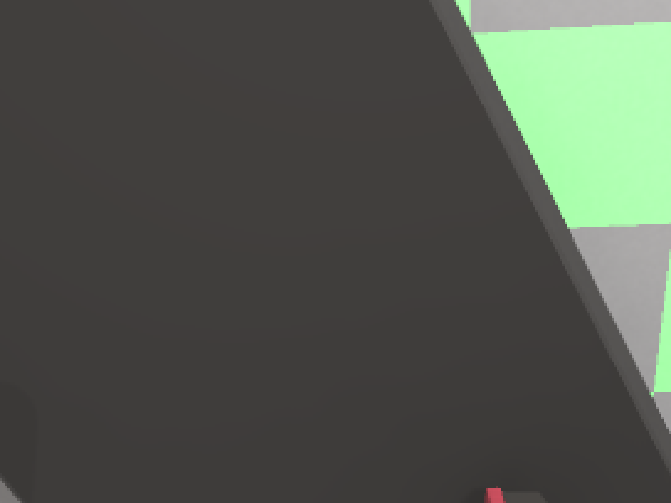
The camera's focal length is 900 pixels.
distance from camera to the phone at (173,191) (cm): 8.7
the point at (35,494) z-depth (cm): 10.5
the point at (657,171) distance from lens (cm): 9.5
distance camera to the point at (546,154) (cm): 9.5
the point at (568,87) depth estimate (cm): 9.1
